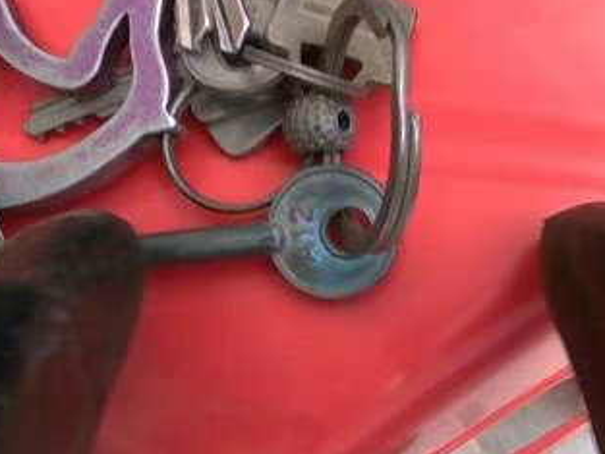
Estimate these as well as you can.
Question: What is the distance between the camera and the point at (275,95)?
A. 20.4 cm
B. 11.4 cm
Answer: B

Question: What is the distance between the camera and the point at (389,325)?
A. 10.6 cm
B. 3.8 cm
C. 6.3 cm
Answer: A

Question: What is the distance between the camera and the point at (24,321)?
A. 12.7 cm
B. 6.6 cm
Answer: B

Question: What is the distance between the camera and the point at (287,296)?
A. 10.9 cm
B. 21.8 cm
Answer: A

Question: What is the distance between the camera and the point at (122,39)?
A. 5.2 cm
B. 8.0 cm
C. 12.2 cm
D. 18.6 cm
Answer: C

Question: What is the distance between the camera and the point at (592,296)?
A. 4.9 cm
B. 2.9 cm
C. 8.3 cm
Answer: C

